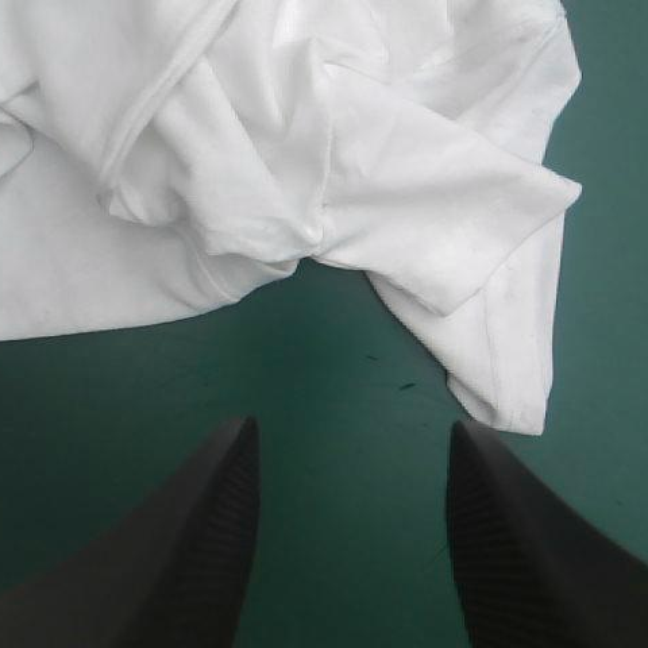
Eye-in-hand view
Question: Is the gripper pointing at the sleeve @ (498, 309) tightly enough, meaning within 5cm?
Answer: no

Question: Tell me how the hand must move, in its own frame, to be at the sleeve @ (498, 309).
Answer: right by 5.9cm / down by 2.7cm / forward by 14.3cm

